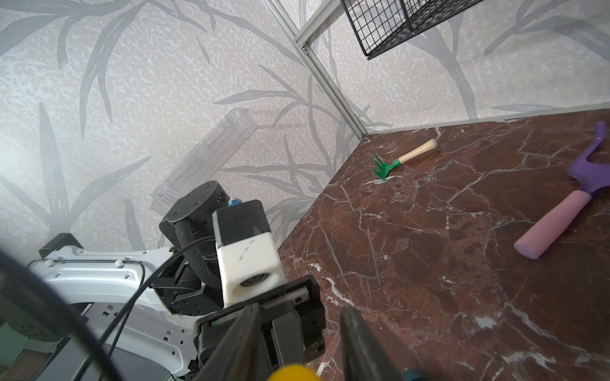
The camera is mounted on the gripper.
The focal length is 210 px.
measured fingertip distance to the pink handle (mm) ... 363
